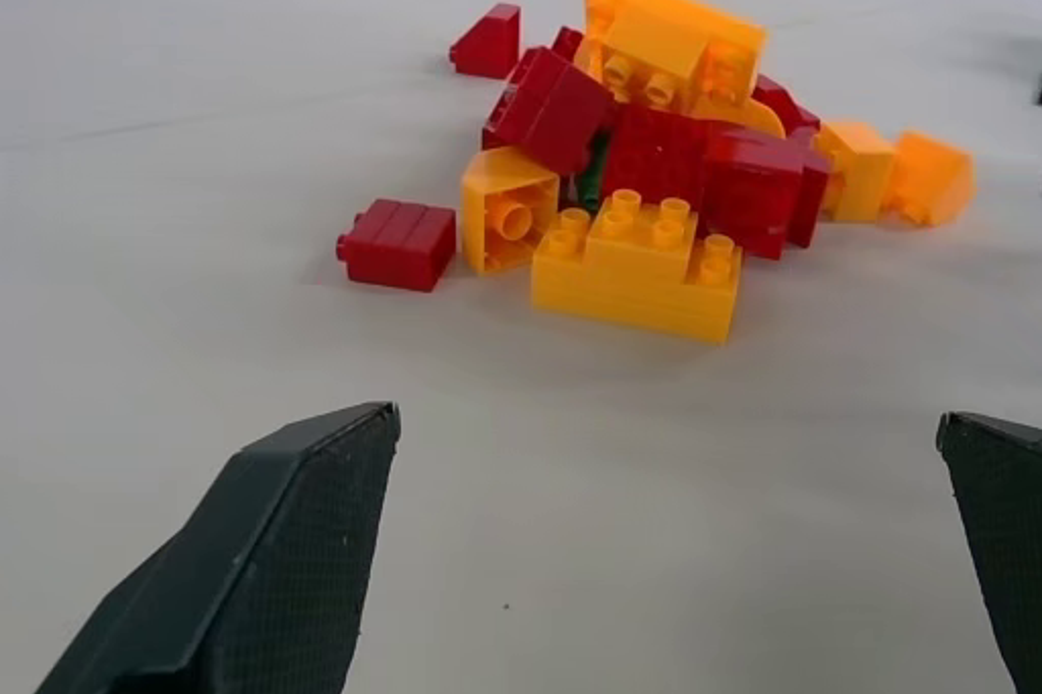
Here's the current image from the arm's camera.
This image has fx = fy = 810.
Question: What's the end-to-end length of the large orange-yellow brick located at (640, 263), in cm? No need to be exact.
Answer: Approximately 6 centimeters.

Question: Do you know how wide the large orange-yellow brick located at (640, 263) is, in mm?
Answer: About 39 millimeters across.

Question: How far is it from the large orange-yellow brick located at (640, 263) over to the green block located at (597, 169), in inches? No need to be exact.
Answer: approx 2 inches

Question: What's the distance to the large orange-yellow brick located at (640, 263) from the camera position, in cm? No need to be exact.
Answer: 24 centimeters from the camera.

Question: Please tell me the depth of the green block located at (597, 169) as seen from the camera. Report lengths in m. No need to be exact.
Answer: About 0.27 meters from the camera.

